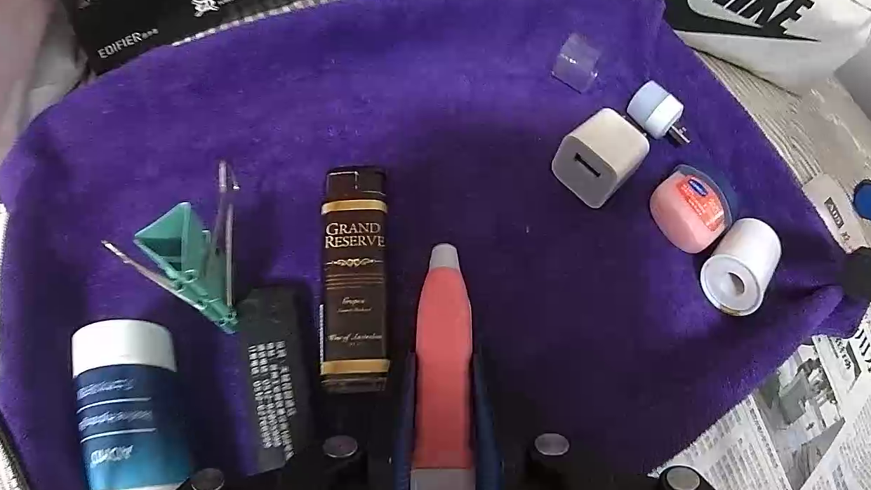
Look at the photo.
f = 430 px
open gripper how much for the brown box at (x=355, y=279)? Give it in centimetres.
2.1 centimetres

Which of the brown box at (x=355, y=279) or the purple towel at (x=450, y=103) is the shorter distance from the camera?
the brown box

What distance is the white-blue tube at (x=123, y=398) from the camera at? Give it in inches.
3.5 inches

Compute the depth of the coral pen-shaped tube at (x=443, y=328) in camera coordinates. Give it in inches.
4.9 inches

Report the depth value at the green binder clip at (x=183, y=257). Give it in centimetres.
10.1 centimetres

